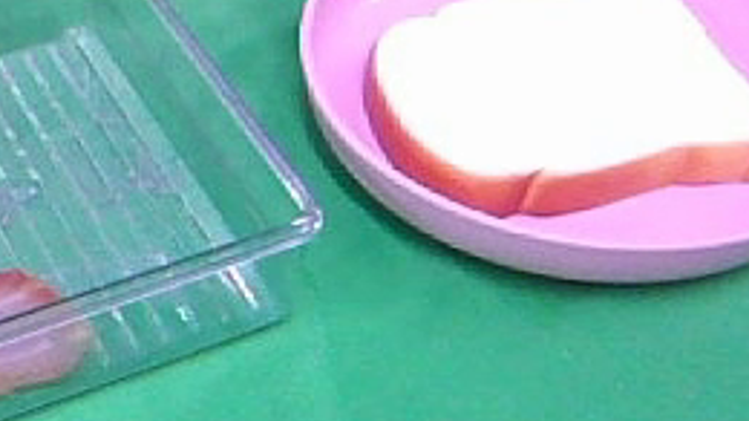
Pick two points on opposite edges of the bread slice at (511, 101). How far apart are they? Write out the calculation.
Physical size ≈ 13.2 cm
Edges: (373, 123), (732, 67)
Apparent size = √((732 - 373)² + (123 - 67)²) = 363 px
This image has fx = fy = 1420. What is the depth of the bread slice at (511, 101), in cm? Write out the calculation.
Depth = focal length × physical size / apparent size = 1420 × 13.2 / 363 = 51.6 cm
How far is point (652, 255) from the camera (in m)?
0.464
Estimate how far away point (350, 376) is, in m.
0.463
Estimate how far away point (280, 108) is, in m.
0.546
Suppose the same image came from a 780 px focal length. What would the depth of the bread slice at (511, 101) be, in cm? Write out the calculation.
Depth = focal length × physical size / apparent size = 780 × 13.2 / 363 = 28.4 cm
